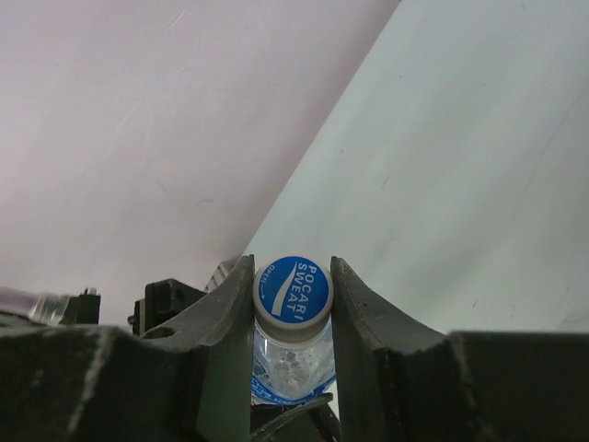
> Depth of the spot at 235,88 from the viewer? Use cm.
71.0
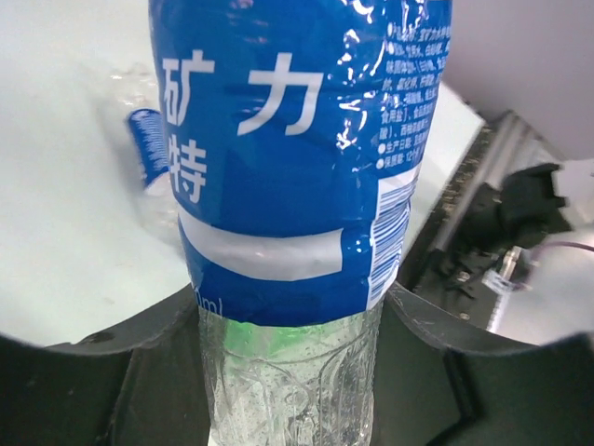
> Depth of the spot at 359,409 from the viewer? Use cm.
11.5
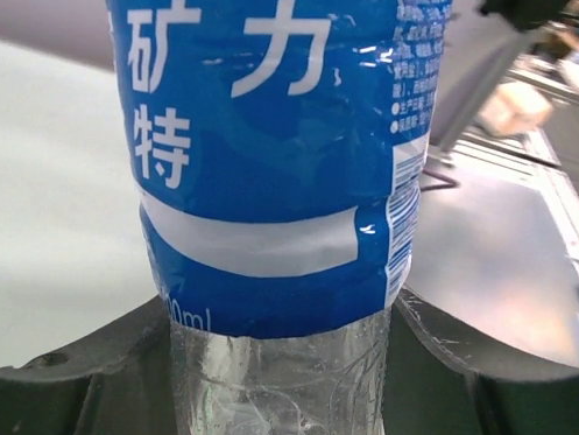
> Depth of the spot at 160,91 from the viewer? Use cm.
7.0
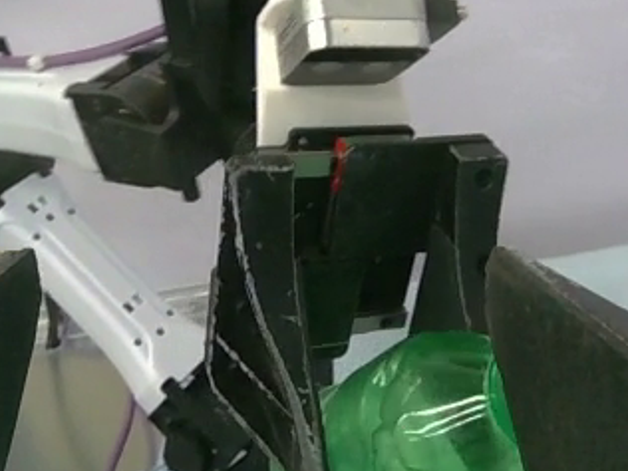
> Depth of the spot at 400,287 from the viewer? Use cm.
33.7
